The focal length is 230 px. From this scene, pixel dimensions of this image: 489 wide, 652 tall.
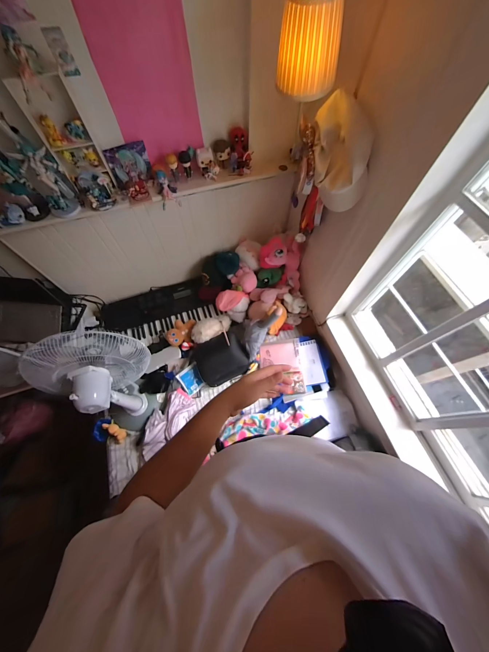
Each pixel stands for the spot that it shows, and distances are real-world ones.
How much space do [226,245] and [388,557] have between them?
4.319ft

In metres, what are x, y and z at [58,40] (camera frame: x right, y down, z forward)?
(-0.472, -0.724, 0.588)

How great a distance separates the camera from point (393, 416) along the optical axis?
3.371 ft

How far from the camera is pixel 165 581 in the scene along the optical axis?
0.168m

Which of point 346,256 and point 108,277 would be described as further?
point 108,277

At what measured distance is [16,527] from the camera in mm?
1321

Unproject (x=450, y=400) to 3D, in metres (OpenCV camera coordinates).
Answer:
(1.524, 0.552, 1.712)

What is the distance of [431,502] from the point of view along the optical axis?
0.677ft

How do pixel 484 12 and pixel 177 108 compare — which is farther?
pixel 177 108

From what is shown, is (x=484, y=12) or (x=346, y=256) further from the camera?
(x=346, y=256)

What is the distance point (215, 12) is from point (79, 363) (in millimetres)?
1168

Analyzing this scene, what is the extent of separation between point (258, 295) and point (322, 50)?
0.873 metres

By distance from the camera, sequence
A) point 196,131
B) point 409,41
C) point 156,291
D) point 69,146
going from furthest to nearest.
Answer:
point 156,291 → point 196,131 → point 69,146 → point 409,41

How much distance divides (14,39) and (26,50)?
2.2 centimetres

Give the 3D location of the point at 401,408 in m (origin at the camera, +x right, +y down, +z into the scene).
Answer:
(0.692, 0.362, 1.024)

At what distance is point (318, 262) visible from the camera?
1.115m

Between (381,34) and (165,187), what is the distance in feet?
2.383

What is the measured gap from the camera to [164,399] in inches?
47.30

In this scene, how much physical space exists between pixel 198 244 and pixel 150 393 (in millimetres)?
827

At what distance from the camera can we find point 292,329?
137.4cm

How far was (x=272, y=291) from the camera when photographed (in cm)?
126.8

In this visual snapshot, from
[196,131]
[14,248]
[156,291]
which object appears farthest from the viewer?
[156,291]

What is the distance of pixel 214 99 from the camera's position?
79.9 cm
